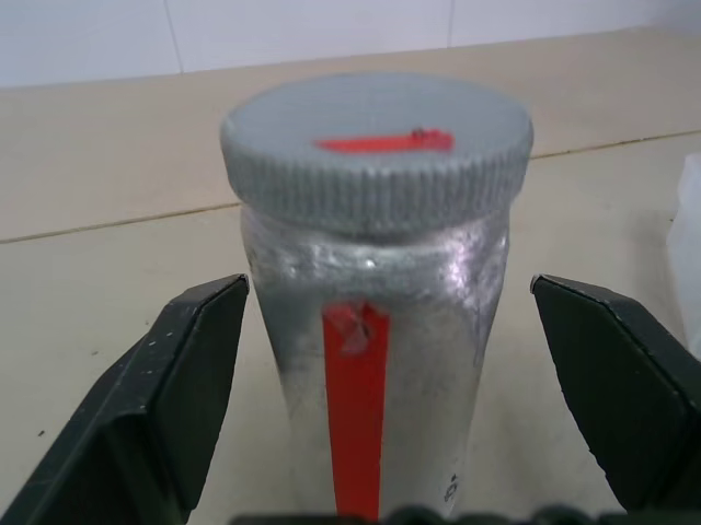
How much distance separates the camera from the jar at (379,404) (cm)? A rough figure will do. 7 centimeters
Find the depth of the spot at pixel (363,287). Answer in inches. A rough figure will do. 2 inches
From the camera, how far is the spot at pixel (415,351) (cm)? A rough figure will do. 6 centimeters
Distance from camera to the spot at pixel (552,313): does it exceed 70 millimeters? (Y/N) Y
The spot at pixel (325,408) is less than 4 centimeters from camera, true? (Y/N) N
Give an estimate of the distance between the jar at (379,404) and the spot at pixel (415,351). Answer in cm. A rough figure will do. 1 centimeter
